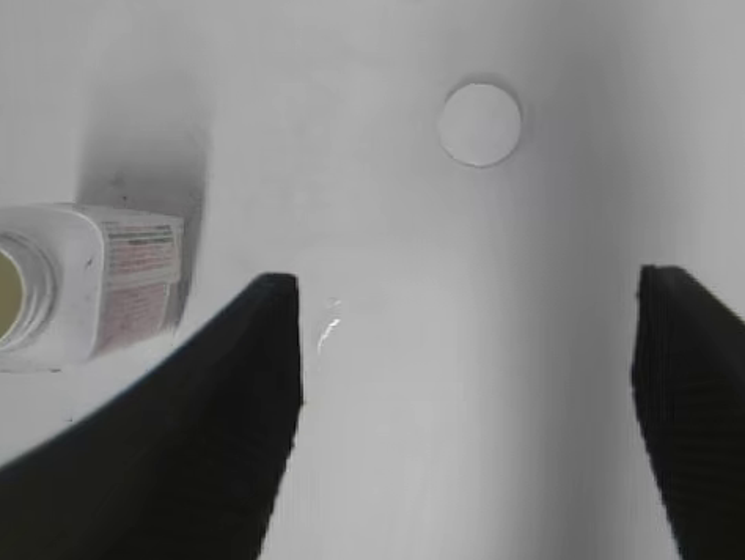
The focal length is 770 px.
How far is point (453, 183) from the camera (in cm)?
36.0
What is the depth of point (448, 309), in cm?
35.6
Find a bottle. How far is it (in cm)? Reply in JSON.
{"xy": [82, 287], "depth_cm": 26.5}
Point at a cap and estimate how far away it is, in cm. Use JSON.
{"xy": [483, 125], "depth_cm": 36.0}
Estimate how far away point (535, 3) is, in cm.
36.5
